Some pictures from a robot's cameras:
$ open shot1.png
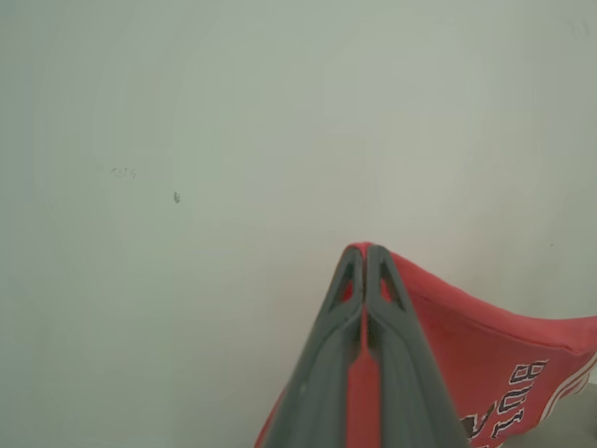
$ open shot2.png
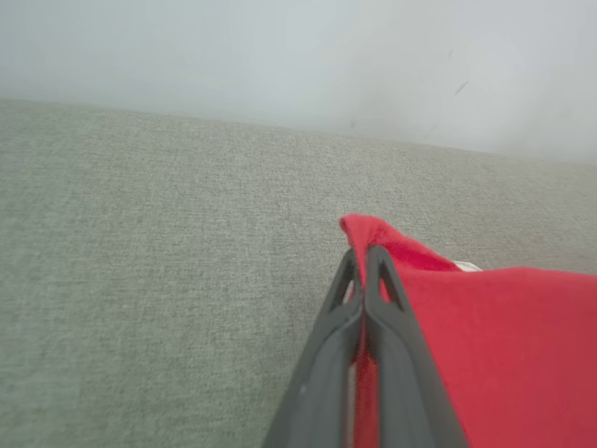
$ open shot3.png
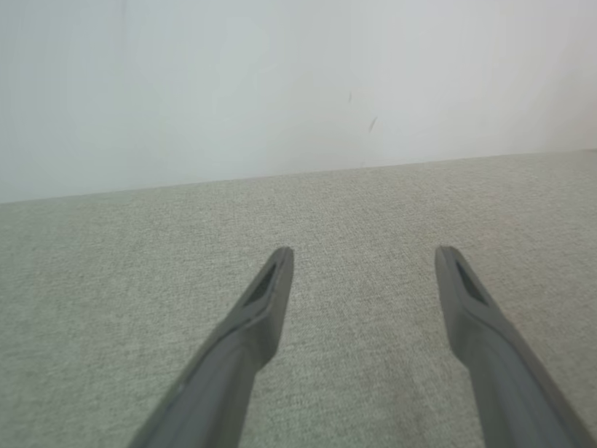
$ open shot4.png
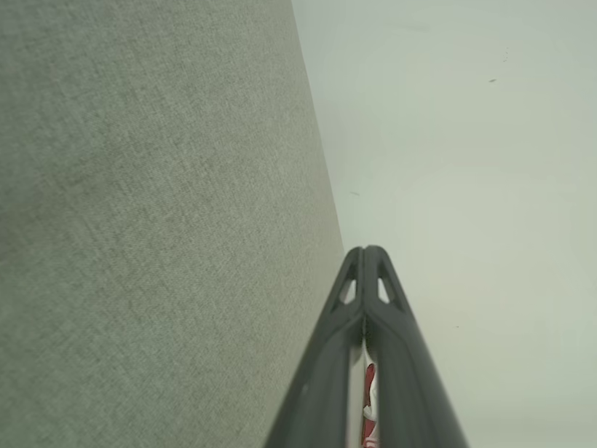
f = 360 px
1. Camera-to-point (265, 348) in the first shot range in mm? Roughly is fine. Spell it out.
three hundred seventy-four millimetres
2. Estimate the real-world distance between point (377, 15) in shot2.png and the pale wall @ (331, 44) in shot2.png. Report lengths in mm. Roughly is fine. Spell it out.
fifty-five millimetres
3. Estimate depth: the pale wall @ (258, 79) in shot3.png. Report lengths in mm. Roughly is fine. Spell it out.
four hundred fifty-six millimetres
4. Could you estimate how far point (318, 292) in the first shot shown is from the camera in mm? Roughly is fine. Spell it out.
three hundred seventy-seven millimetres
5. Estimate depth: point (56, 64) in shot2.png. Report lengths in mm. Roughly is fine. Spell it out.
three hundred sixty-four millimetres
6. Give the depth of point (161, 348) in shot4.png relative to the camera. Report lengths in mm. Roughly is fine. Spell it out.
one hundred ninety-five millimetres
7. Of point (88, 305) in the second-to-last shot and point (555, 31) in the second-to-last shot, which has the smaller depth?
point (88, 305) in the second-to-last shot
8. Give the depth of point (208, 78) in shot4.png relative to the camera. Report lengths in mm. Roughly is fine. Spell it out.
two hundred fifty-eight millimetres
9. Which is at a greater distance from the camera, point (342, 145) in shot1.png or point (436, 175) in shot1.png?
point (436, 175) in shot1.png
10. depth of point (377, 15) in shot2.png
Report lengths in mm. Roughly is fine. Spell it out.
three hundred sixty-two millimetres
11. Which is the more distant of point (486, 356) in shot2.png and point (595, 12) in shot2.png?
point (595, 12) in shot2.png
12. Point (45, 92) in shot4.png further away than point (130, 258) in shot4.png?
no
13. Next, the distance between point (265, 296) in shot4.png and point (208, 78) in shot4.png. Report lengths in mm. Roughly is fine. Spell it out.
one hundred seventy-two millimetres
